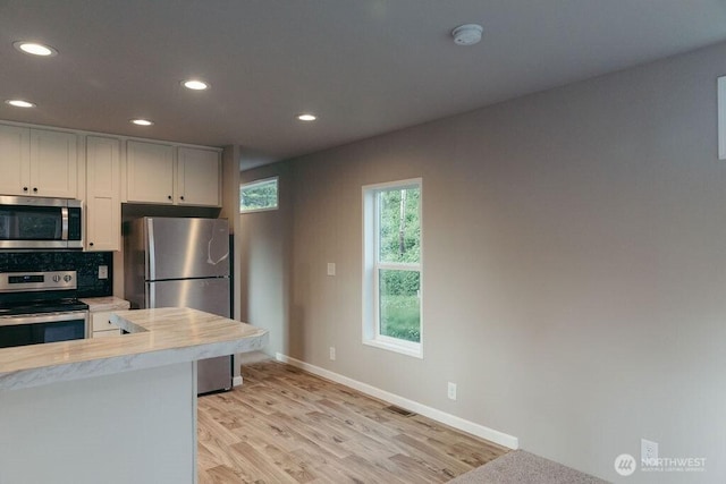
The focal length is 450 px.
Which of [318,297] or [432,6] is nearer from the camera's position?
[432,6]

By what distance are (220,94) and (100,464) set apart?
7.41 feet

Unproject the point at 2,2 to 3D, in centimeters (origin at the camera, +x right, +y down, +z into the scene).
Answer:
(-146, -97, 184)

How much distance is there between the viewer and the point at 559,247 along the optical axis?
113 inches

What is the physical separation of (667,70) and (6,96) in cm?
404

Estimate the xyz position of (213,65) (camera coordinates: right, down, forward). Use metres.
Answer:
(-0.82, -0.97, 2.50)

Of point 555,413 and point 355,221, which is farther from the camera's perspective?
point 355,221

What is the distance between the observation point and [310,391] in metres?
4.35

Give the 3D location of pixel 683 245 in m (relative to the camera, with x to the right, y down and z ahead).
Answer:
(1.67, 0.02, 2.36)

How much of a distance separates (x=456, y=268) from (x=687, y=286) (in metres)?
1.50

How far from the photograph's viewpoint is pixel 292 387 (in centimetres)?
448

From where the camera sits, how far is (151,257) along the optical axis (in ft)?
12.8

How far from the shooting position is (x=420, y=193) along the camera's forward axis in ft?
12.5

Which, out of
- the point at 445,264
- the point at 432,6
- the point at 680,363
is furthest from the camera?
the point at 445,264

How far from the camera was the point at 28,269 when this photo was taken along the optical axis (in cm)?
392

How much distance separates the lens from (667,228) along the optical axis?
2414mm

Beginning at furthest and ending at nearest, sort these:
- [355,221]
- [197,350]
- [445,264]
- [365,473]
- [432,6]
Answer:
1. [355,221]
2. [445,264]
3. [365,473]
4. [432,6]
5. [197,350]

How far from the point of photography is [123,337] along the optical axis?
1651 millimetres

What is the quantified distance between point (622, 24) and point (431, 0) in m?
0.92

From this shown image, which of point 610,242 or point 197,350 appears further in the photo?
point 610,242

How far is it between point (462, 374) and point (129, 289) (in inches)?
122

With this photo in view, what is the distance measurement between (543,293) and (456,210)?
0.91 metres

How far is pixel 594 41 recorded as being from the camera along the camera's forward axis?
2.22 meters
